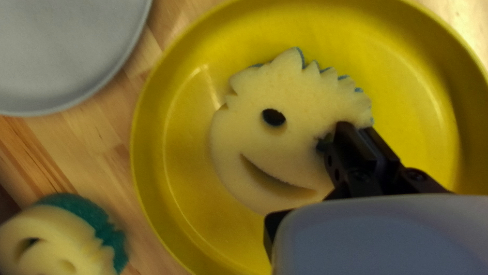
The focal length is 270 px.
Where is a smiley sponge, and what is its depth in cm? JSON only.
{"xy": [288, 103], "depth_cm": 15.5}
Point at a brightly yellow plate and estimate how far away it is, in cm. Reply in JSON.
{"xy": [387, 44], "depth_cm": 17.1}
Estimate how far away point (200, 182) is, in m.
0.225
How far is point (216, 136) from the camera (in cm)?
17.6
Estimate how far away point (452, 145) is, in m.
0.188
